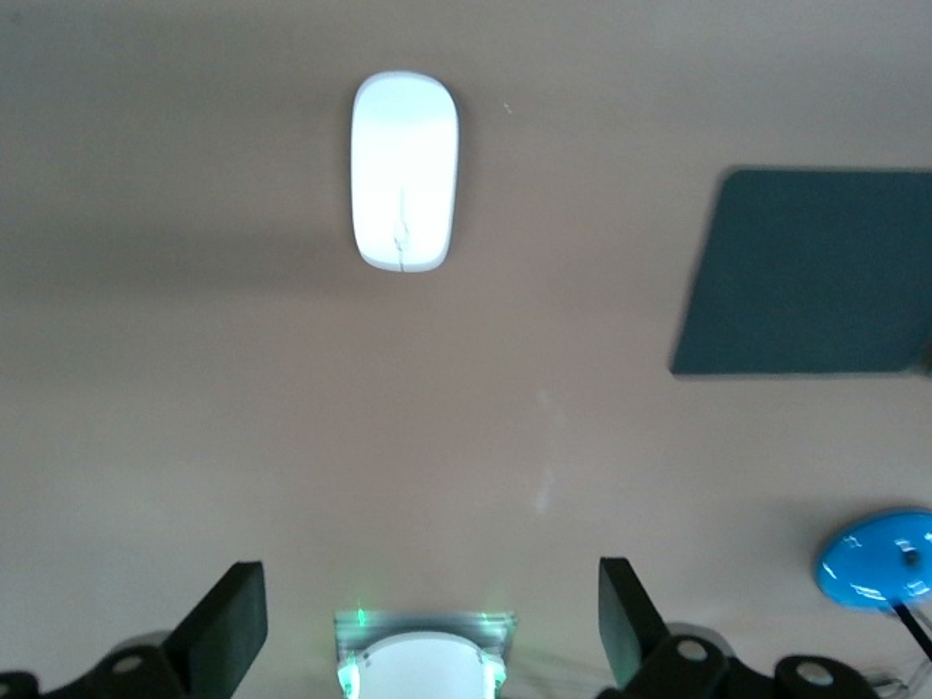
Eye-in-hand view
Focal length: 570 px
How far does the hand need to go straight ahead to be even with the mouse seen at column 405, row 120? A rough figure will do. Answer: Around 0.17 m.
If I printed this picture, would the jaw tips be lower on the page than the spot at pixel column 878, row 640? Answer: No.
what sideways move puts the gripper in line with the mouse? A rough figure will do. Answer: 0.03 m to the left.
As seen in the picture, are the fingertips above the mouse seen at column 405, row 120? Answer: No.
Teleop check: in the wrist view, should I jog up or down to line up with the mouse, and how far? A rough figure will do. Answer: 0.18 m up.
